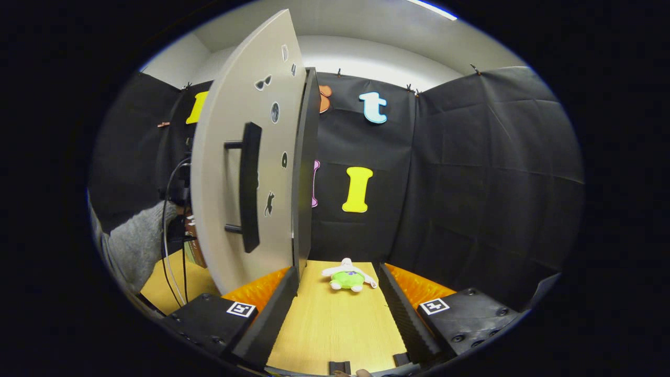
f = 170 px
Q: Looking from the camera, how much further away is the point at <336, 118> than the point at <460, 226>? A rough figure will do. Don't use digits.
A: twenty-four centimetres
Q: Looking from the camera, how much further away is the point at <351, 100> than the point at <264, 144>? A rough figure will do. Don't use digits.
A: sixty-four centimetres
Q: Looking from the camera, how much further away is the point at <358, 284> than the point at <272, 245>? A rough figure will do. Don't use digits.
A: twenty-five centimetres
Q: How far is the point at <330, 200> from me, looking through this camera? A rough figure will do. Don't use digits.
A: ninety-three centimetres
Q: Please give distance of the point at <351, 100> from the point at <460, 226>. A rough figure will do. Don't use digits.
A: one hundred centimetres
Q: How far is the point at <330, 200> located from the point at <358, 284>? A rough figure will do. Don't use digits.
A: fifty-three centimetres
